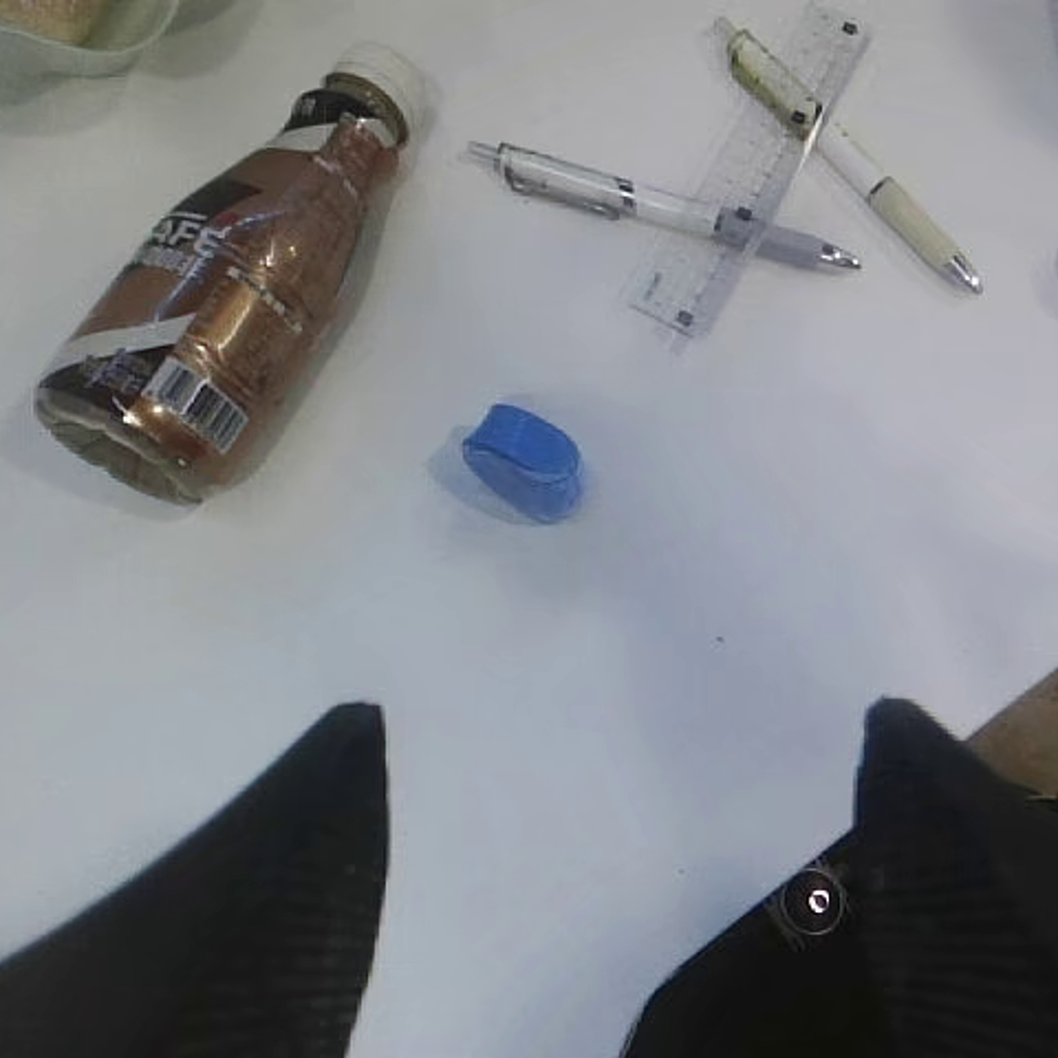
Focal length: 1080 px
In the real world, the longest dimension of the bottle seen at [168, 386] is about 0.17 m.
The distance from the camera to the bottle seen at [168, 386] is 0.30 m.
